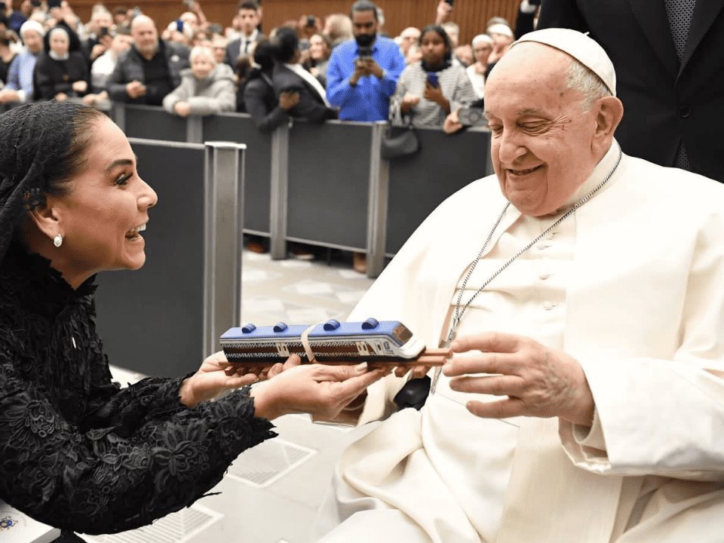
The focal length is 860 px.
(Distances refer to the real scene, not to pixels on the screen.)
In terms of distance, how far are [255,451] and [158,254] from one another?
123cm

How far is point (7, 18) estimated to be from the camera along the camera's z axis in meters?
14.7

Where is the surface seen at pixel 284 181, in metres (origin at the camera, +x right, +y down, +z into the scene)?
(-0.73, -0.85, 8.05)

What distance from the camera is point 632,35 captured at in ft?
8.16

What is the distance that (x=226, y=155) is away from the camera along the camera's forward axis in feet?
13.5

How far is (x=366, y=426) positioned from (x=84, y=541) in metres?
2.37

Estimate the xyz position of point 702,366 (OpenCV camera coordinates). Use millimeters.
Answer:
(689, 193, 1760)

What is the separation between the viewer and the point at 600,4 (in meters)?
2.55

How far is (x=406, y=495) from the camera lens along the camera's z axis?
1.95 metres

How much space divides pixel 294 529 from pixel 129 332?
1.94 metres

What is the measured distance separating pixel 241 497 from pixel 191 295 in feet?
4.26

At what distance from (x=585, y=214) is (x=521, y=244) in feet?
0.57

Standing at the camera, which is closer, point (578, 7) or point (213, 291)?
point (578, 7)

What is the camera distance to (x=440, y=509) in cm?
190

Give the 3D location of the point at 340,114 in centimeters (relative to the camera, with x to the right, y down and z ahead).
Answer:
(-20, -144, 783)

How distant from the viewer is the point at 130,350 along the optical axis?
4.70 metres

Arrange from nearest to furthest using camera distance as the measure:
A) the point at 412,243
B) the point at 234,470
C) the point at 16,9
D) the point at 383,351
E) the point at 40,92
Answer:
the point at 383,351 < the point at 412,243 < the point at 234,470 < the point at 40,92 < the point at 16,9

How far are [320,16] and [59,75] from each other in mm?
10418

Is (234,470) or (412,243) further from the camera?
(234,470)

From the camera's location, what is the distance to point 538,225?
7.00ft

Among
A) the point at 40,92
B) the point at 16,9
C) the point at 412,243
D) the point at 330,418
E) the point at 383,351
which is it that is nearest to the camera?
the point at 383,351

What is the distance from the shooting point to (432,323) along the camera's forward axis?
7.14 ft

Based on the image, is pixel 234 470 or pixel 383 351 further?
pixel 234 470
